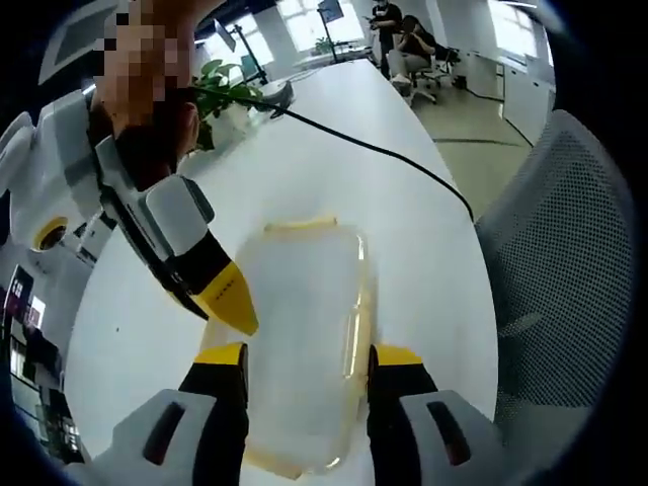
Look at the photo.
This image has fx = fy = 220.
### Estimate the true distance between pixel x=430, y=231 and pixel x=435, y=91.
roughly 334.9 cm

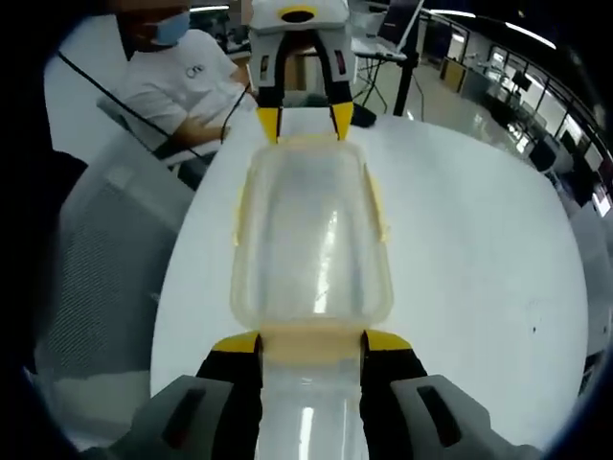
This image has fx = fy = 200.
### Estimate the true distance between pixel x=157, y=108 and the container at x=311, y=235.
roughly 57.2 cm

